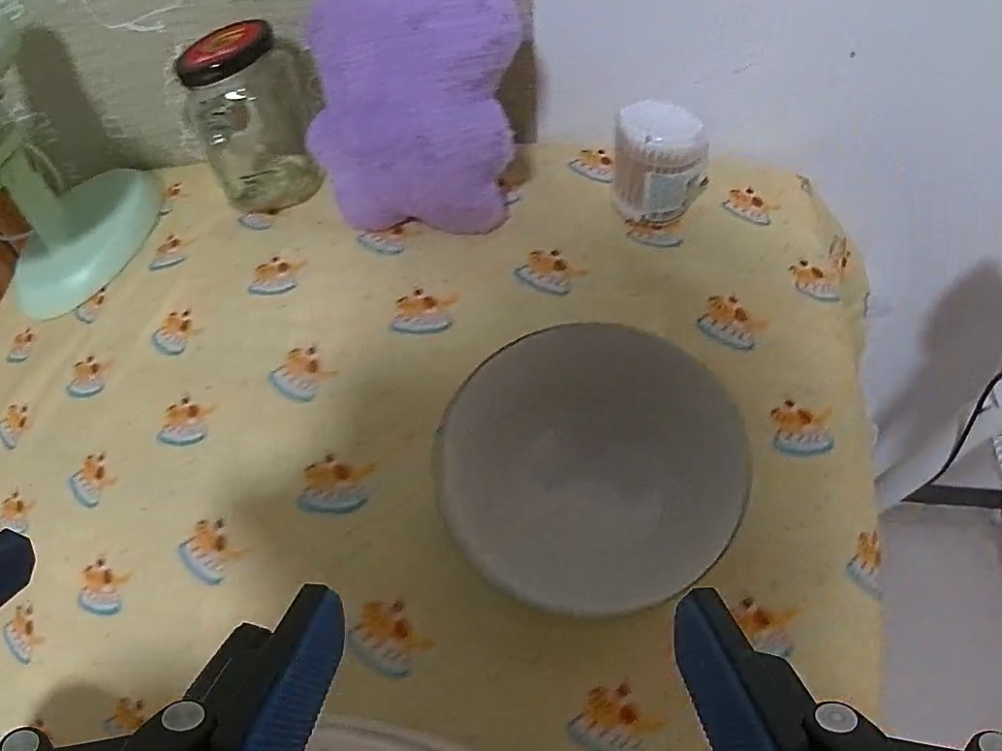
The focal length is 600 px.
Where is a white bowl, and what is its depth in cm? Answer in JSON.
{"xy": [595, 473], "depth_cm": 28.0}
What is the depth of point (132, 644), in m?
0.28
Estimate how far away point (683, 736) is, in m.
0.25
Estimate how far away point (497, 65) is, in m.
0.30
